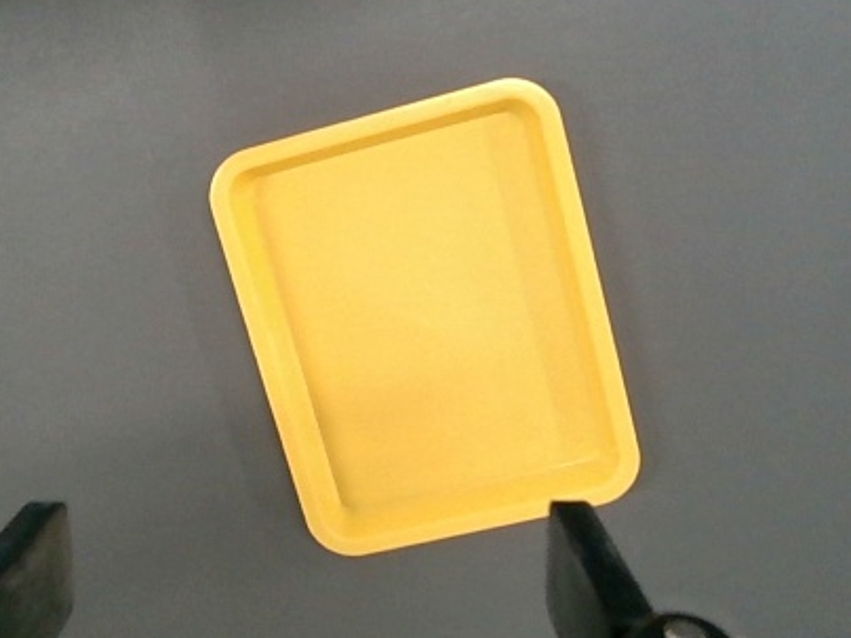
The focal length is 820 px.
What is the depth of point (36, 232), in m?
0.668
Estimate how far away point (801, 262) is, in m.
0.611
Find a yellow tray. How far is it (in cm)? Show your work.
Position in the image: (409, 251)
Edges: (375, 115), (475, 530)
Span in pixels = sqrt((475 - 375)^2 + (530 - 115)^2) = 427 px
True span: about 33.5 cm
Distance from the camera = focal length * true span / span in pixels = 820 * 33.5 / 427 = 64.3 cm
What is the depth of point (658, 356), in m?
0.633
